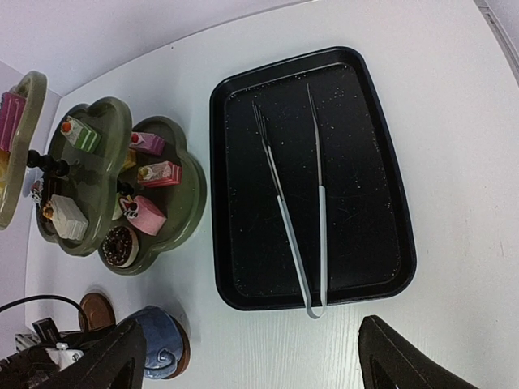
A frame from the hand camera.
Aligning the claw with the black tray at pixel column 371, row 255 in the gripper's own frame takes 5.5 inches to the right and 4.3 inches down.
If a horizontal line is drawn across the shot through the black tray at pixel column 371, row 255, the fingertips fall below it.
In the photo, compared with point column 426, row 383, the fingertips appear higher.
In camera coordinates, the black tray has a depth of 11.8 inches.
